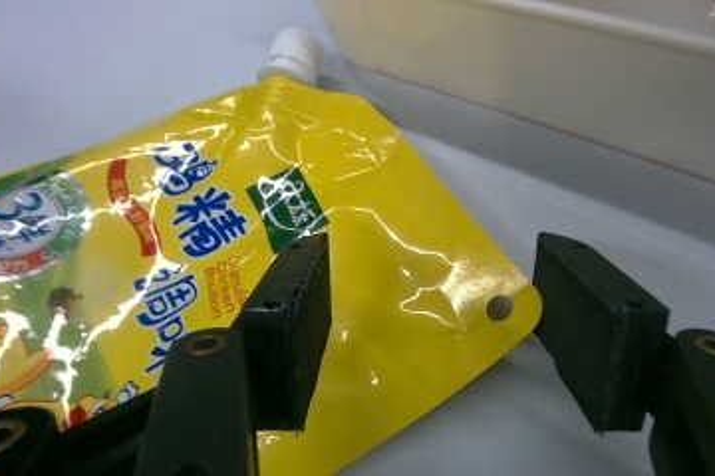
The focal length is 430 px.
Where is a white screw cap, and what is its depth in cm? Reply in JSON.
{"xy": [292, 52], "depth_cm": 15.7}
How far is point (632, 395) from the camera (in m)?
0.070
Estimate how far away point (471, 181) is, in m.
0.142
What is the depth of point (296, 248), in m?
0.091
